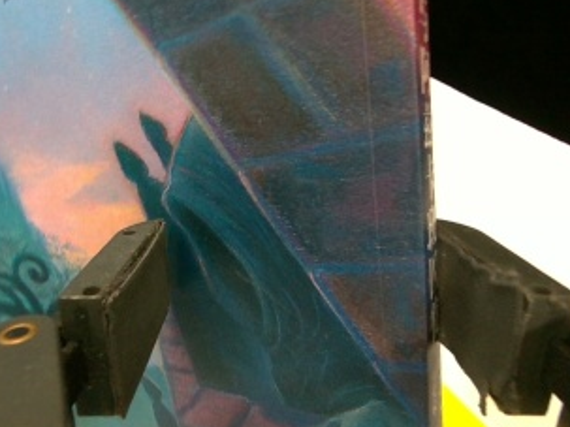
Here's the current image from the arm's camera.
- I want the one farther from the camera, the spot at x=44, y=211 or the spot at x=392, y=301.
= spot at x=44, y=211
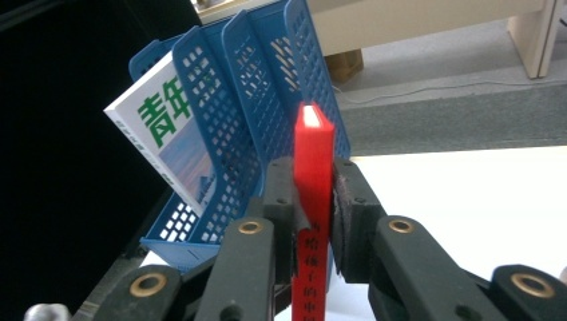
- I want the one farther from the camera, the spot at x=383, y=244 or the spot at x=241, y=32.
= spot at x=241, y=32
